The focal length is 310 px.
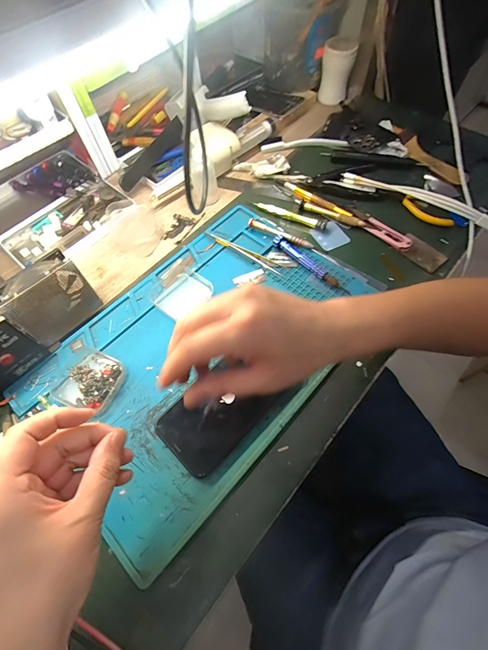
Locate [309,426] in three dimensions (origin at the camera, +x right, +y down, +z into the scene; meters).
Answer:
(0.066, 0.102, 0.312)

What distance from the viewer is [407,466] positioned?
1.594 feet

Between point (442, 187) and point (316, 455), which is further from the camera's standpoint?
point (442, 187)

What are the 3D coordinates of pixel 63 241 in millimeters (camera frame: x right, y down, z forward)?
(-253, -116, 435)

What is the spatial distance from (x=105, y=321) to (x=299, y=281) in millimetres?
244

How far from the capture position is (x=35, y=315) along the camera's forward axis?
31.8 cm

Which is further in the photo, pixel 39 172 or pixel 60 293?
pixel 39 172

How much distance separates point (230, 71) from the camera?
57.4 centimetres

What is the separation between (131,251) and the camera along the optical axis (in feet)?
1.412

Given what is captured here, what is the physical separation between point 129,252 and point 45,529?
1.103ft

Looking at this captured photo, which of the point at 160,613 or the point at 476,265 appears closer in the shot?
the point at 160,613

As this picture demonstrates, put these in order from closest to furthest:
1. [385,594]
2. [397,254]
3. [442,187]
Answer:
1. [385,594]
2. [397,254]
3. [442,187]

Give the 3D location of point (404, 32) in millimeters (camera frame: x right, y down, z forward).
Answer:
(242, -443, 469)

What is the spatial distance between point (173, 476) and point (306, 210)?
0.376 m

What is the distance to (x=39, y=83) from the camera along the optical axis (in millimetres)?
383

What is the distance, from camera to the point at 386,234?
0.413 metres

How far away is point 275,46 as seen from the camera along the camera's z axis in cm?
52.3

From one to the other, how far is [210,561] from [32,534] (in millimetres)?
151

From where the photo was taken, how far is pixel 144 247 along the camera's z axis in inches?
16.99

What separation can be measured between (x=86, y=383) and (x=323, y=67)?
2.067ft

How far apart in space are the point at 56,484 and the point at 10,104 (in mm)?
448

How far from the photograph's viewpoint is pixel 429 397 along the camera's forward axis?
3.553 feet

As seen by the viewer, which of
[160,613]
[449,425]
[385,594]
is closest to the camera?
[160,613]
